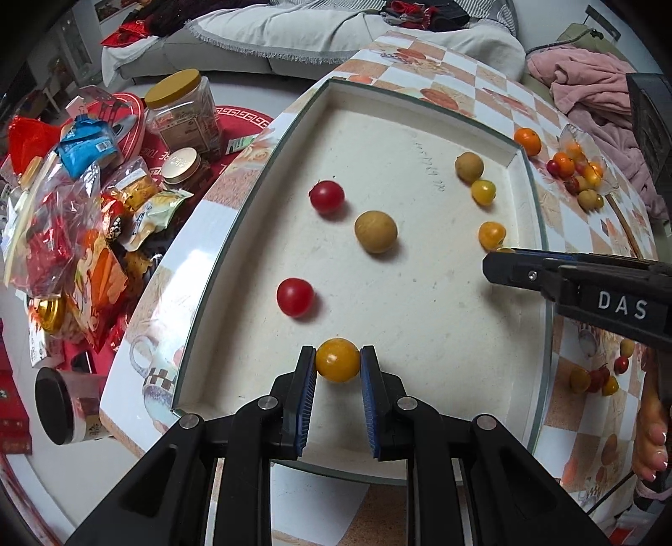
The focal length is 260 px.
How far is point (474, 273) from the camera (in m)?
0.170
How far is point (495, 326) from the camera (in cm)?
16.0
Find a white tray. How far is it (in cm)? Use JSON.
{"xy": [420, 126], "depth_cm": 21.5}
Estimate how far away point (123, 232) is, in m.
0.283
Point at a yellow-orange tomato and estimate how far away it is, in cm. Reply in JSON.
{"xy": [337, 366], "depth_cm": 11.0}
